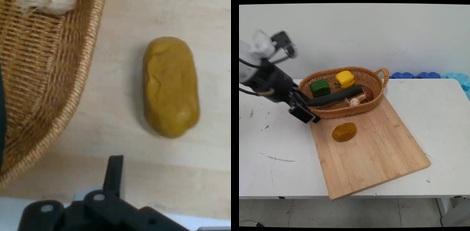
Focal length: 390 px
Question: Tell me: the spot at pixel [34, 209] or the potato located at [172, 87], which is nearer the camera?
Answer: the spot at pixel [34, 209]

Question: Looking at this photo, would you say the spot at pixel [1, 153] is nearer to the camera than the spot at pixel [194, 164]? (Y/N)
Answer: Y

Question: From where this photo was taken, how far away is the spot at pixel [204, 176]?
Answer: approx. 370 mm

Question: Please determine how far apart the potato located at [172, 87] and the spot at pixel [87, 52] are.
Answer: approx. 79 mm

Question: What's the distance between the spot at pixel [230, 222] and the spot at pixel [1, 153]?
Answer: approx. 212 mm

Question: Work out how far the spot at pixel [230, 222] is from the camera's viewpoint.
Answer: approx. 359 mm

